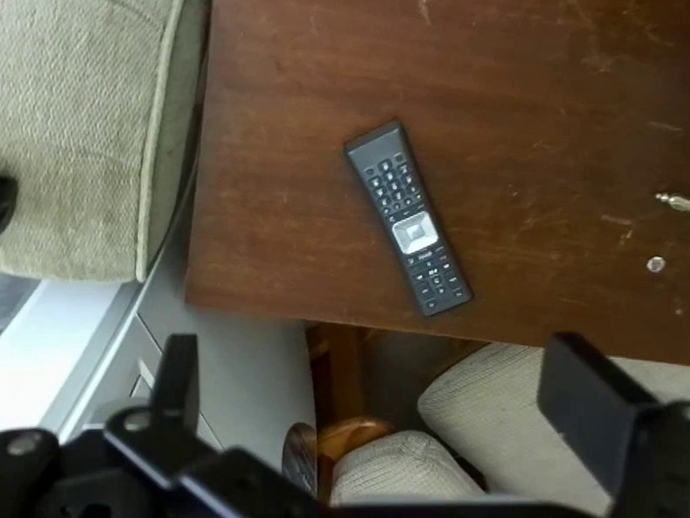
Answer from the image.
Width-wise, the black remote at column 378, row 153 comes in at 0.043 m.
